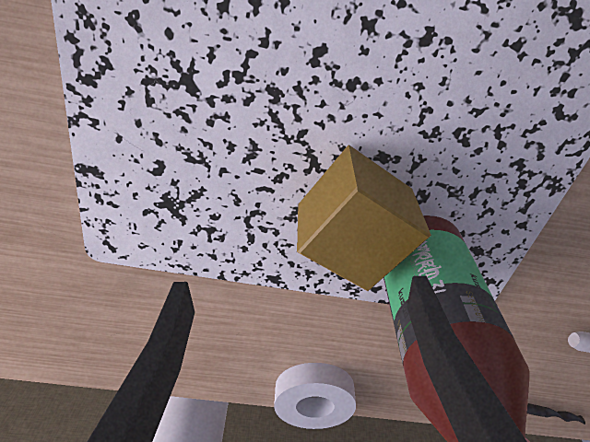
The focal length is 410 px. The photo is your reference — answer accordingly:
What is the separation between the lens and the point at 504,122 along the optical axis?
0.711 ft

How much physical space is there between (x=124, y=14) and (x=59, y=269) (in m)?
0.18

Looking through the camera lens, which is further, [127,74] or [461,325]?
[127,74]

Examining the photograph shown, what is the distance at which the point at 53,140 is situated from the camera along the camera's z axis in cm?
23.2

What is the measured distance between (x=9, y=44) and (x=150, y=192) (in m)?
0.10

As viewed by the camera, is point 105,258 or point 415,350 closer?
point 415,350

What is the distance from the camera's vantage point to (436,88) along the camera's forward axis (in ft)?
0.68

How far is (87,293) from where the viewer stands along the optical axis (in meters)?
0.30

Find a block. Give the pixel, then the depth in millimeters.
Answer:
(359, 220), 197 millimeters

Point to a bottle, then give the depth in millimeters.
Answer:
[466, 320], 184 millimeters

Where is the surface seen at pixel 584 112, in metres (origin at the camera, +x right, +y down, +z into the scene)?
(0.151, -0.056, 0.213)

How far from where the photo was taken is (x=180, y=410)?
19.44 inches

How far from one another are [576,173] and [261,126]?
181 mm

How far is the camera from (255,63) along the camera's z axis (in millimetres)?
203

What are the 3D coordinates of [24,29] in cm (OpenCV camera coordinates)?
(-12.8, -9.1, 19.9)

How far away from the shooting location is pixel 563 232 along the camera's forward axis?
10.23 inches

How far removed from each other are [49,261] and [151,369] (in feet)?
0.67

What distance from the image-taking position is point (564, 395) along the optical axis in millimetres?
362
